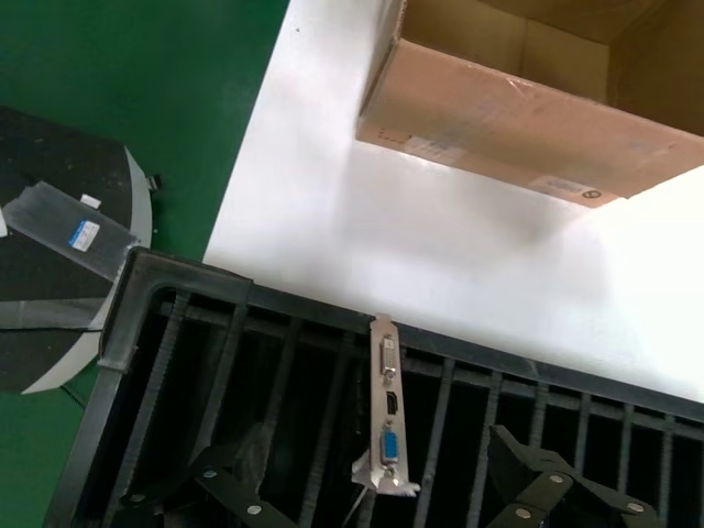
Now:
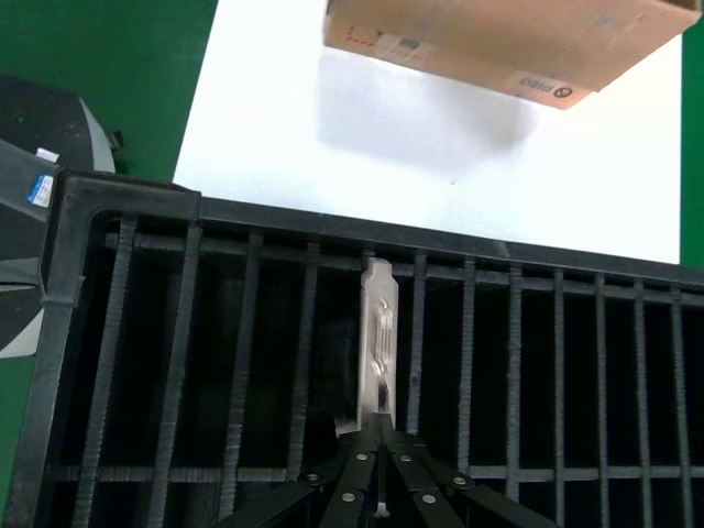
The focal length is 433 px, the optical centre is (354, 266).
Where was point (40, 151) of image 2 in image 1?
[84, 197]
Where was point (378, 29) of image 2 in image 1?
[409, 133]
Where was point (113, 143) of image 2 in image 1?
[152, 185]
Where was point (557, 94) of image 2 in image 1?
[585, 195]
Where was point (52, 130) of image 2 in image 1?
[97, 178]
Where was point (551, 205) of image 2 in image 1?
[574, 305]
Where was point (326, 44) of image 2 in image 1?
[357, 138]
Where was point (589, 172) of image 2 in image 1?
[615, 272]
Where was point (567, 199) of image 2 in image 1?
[590, 300]
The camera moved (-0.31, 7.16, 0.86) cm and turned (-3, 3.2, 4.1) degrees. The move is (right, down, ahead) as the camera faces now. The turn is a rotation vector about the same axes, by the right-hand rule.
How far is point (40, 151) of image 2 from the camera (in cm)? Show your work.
Match in image 1: (84, 197)
Lens distortion: small
With the camera's turn undone = (84, 197) rotated by (3, -3.2, -4.1) degrees = (41, 192)
Parallax in y = 192 - 151 = 41 px
Pixels from centre = 192 - 266 = -74 px
Depth = (focal length × move down - pixels from centre × move ahead) / parallax = (433 × 7.16 - (-74) × 0.86) / 41 = (3100.28 - (-63.64)) / 41 = 3163.92 / 41 = 77.2 cm
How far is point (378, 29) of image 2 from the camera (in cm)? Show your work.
Match in image 1: (409, 133)
Lens distortion: small
With the camera's turn undone = (409, 133) rotated by (3, -3.2, -4.1) degrees = (375, 106)
Parallax in y = 106 - 29 = 77 px
Pixels from centre = 106 - 266 = -160 px
Depth = (focal length × move down - pixels from centre × move ahead) / parallax = (433 × 7.16 - (-160) × 0.86) / 77 = (3100.28 - (-137.6)) / 77 = 3237.88 / 77 = 42.1 cm
